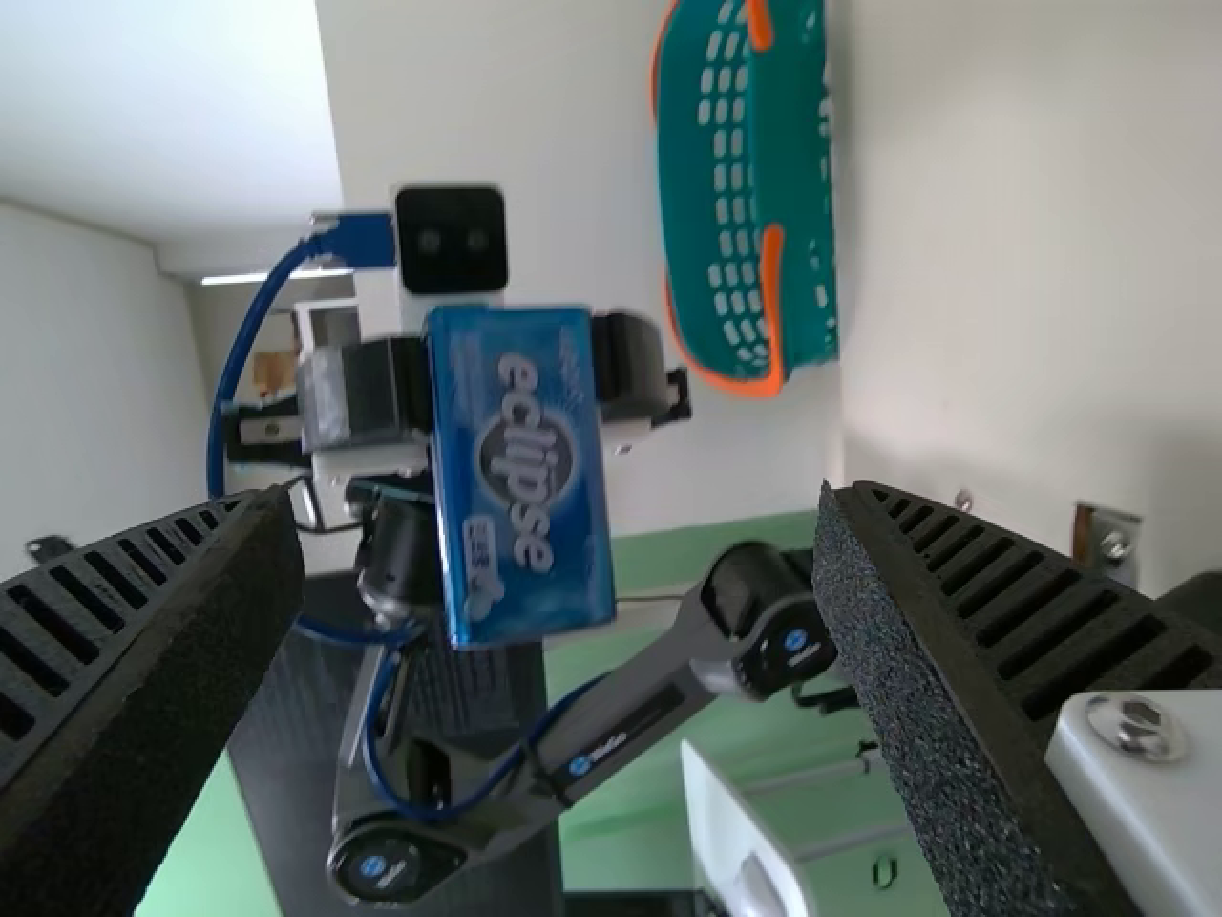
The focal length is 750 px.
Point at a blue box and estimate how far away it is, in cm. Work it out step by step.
Location: (516, 400)
Endpoints: (505, 309), (532, 639)
Apparent span = √((532 - 505)² + (639 - 309)²) = 331 px
Real span ≈ 7.6 cm
Distance = focal length · real span / apparent span = 750 · 7.6 / 331 = 17.2 cm
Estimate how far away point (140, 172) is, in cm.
299.0
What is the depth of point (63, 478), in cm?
326.8
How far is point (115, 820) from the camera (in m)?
0.068
